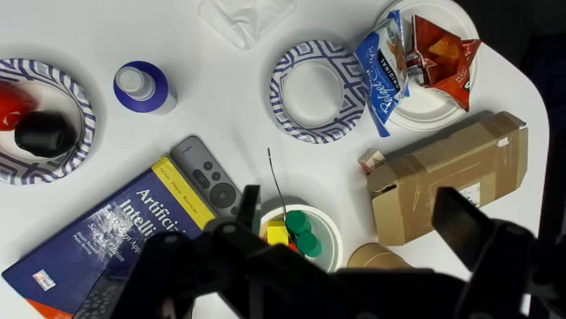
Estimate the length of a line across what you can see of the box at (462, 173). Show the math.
Actual size ≈ 28.2 cm
Endpoints: (373, 211), (527, 146)
Apparent size = √((527 − 373)² + (211 − 146)²) = 167 px
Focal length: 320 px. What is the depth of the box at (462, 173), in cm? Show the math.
Distance = focal length × actual size ÷ apparent size = 320 × 28.2 ÷ 167 = 54.0 cm
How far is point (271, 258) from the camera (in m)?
0.091
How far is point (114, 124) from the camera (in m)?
0.445
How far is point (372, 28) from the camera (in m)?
0.520
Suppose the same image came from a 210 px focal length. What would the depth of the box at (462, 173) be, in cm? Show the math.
Distance = focal length × actual size ÷ apparent size = 210 × 28.2 ÷ 167 = 35.5 cm
